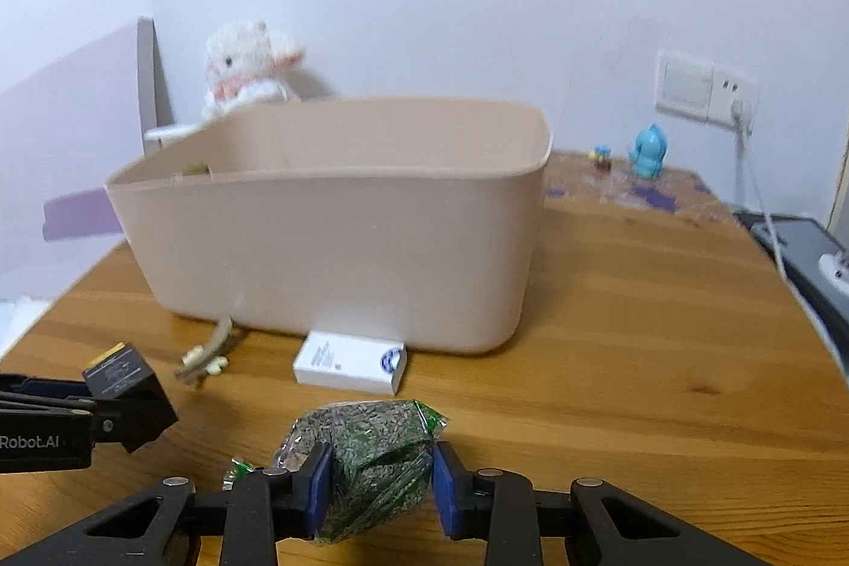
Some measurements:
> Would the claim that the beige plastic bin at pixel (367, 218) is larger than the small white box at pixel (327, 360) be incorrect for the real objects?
No.
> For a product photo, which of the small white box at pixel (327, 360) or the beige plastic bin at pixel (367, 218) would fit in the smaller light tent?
The small white box.
